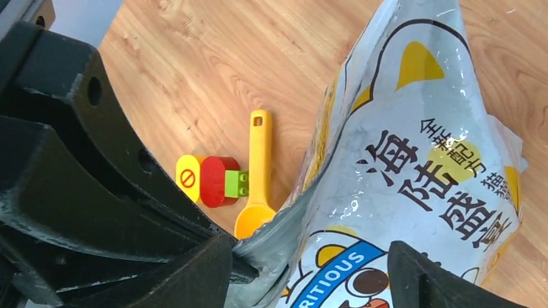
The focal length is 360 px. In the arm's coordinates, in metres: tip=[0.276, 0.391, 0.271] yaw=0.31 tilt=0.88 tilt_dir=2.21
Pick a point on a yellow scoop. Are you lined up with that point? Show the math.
Yellow scoop: at (258, 214)
Going straight down, the gripper lands at: (344, 229)
Gap right in the image ≈ -0.157 m
Gap up in the image ≈ -0.011 m, ignoring height (the point only appears above the landing spot because of the viewpoint)
Image right, in the arm's axes = (cos(yaw), sin(yaw)) = (cos(0.31), sin(0.31)) = (0.952, 0.305)
Image up, in the arm's axes = (-sin(yaw), cos(yaw)) = (-0.305, 0.952)
Move = gap right × image right + gap up × image up = -0.157 × (0.952, 0.305) + (-0.011) × (-0.305, 0.952) = (-0.146, -0.058) m
Goal = tip + move = (0.276, 0.391) + (-0.146, -0.058) = (0.130, 0.333) m
Length of the move = √((-0.146)² + (-0.058)²) = 0.157 m
Lined up (within 0.02 m)? 0.157 ≥ 0.02, so no
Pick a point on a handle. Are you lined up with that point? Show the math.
Handle: at (262, 122)
Going straight down, the gripper lands at: (344, 229)
Gap right in the image ≈ -0.167 m
Gap up in the image ≈ 0.095 m
Image right, in the arm's axes = (cos(yaw), sin(yaw)) = (cos(0.31), sin(0.31)) = (0.952, 0.305)
Image up, in the arm's axes = (-sin(yaw), cos(yaw)) = (-0.305, 0.952)
Move = gap right × image right + gap up × image up = -0.167 × (0.952, 0.305) + 0.095 × (-0.305, 0.952) = (-0.188, 0.040) m
Goal = tip + move = (0.276, 0.391) + (-0.188, 0.040) = (0.088, 0.431) m
Length of the move = √((-0.188)² + 0.040²) = 0.192 m
Lined up (within 0.02 m)? 0.192 ≥ 0.02, so no
